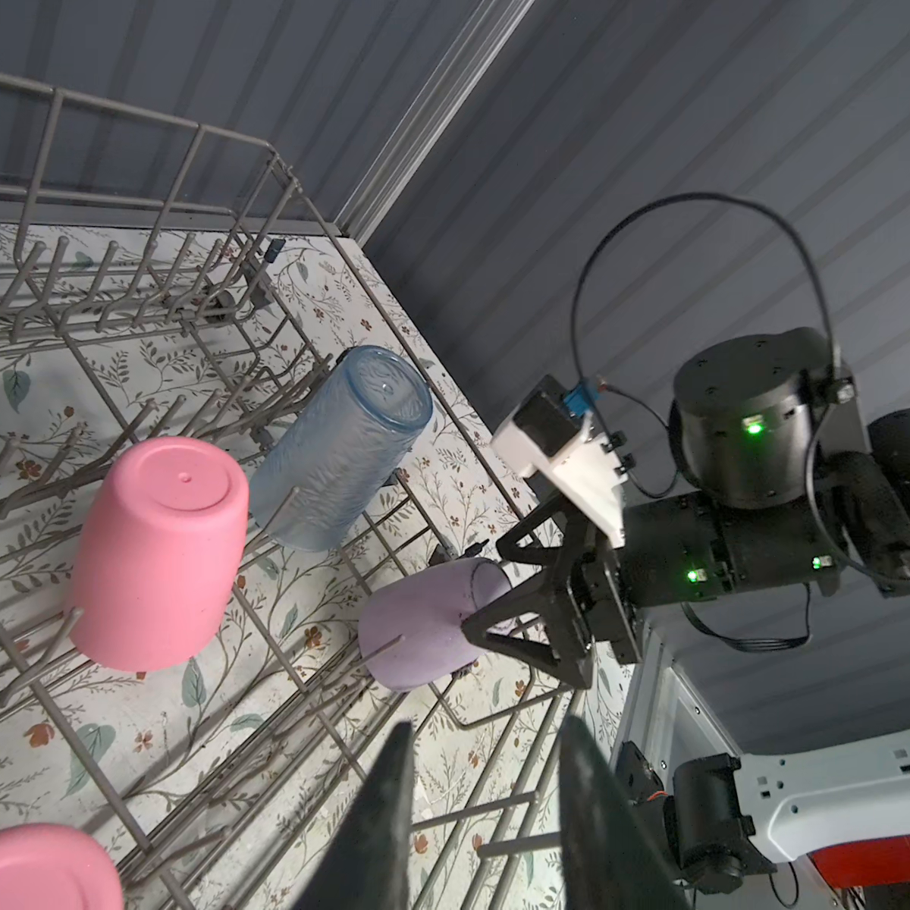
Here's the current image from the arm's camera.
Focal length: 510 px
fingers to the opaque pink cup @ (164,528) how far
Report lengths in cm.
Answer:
19.9 cm
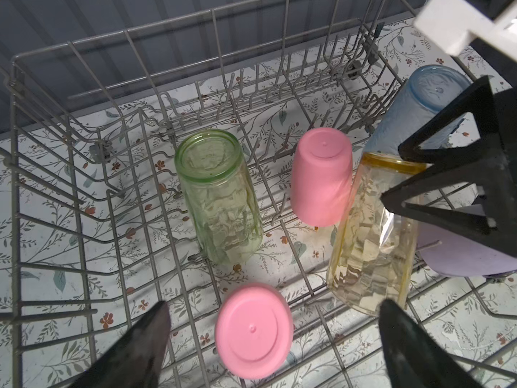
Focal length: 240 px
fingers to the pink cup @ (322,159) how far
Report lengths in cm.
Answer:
18.0 cm
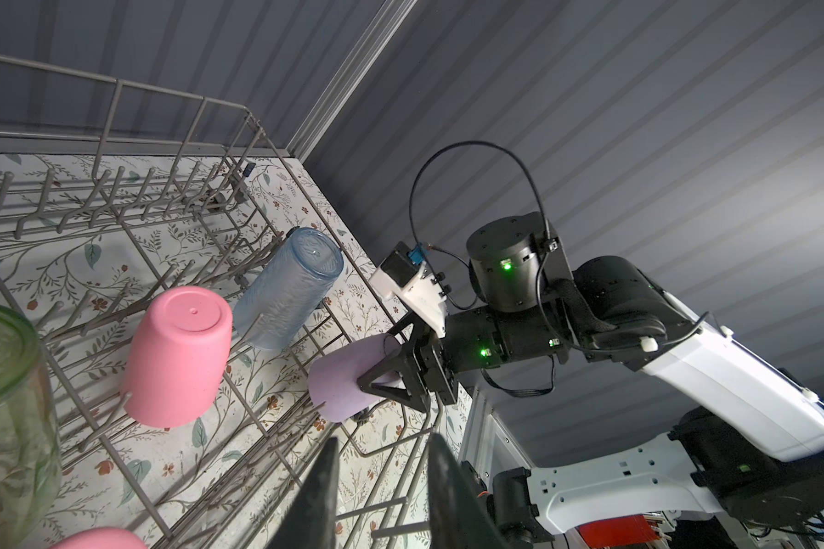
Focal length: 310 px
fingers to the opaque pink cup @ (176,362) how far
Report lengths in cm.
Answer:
21.3 cm
